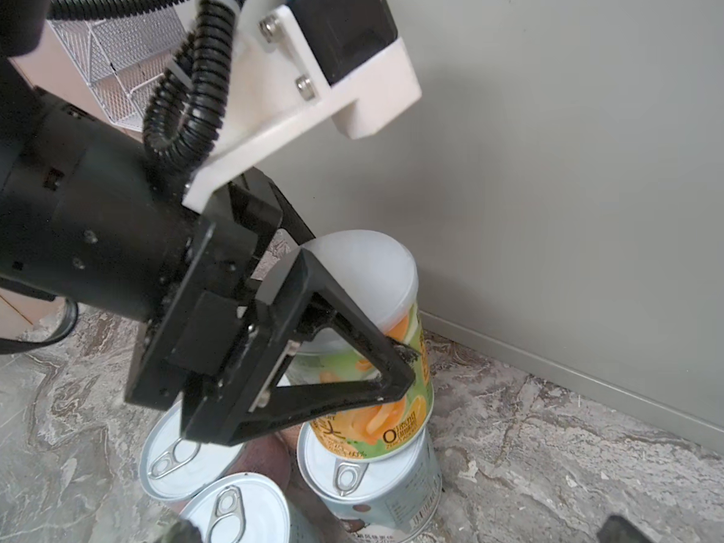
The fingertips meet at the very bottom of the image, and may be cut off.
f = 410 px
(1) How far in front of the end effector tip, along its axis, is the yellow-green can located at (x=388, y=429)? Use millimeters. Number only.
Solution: 92
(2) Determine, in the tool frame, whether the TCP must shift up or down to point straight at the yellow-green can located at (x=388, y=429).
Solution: down
